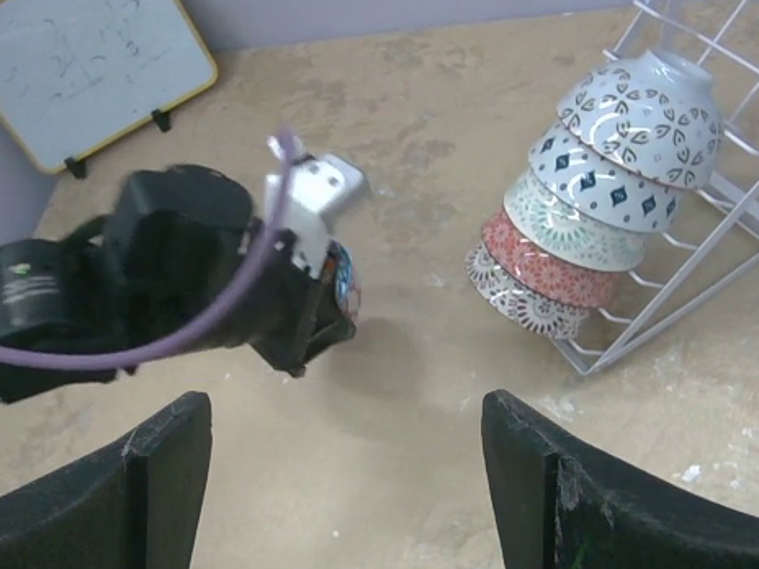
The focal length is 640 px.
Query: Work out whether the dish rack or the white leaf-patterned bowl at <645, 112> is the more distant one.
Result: dish rack
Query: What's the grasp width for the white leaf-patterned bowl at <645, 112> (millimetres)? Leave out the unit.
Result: 94
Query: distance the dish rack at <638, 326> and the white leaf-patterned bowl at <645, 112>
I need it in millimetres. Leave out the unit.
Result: 177
